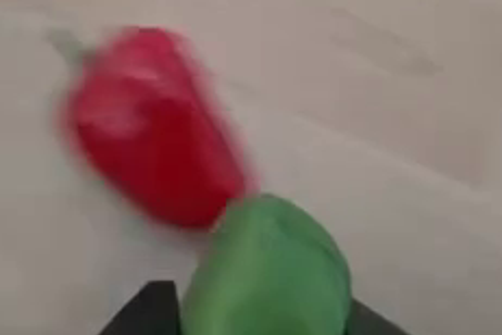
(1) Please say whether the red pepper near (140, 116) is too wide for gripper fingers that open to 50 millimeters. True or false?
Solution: false
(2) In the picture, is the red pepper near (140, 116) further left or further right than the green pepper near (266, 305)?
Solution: left
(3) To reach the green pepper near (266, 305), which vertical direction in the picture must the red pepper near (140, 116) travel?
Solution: down
